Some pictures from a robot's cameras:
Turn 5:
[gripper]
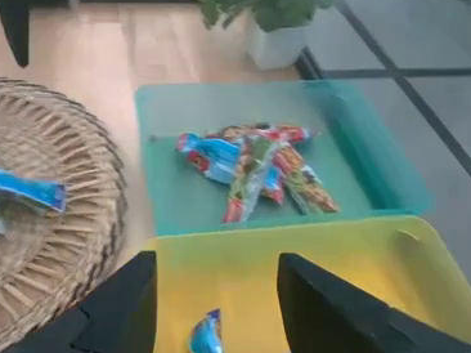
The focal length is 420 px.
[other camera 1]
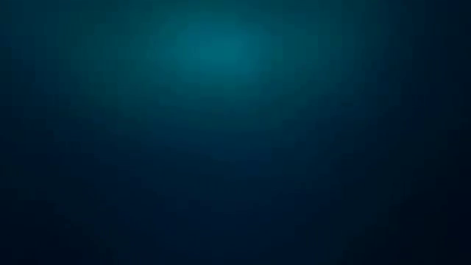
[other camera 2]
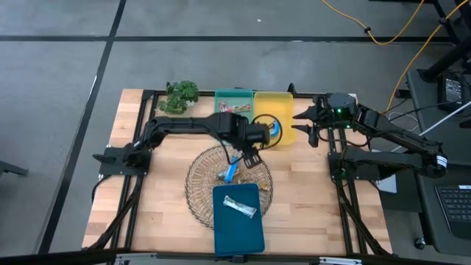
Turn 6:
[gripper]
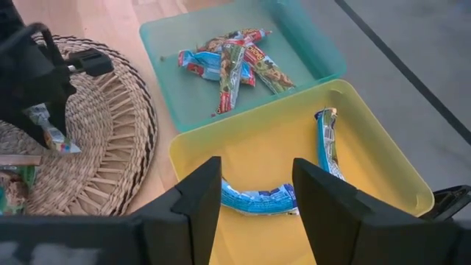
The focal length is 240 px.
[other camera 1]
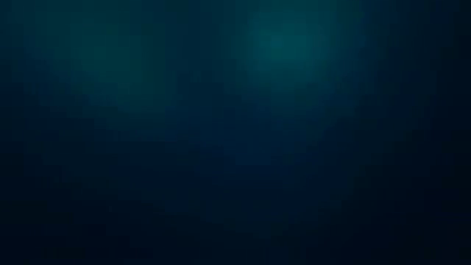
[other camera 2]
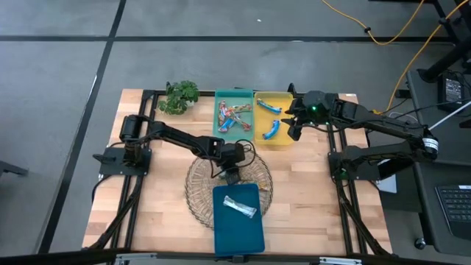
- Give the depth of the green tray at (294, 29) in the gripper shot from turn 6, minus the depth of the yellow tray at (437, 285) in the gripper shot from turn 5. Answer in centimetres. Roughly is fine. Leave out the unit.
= 6
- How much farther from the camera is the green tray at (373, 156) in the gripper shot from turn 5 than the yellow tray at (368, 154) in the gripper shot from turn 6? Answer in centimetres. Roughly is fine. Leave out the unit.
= 12
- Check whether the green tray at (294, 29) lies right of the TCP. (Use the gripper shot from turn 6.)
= yes
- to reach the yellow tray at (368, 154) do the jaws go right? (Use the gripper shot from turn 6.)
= yes
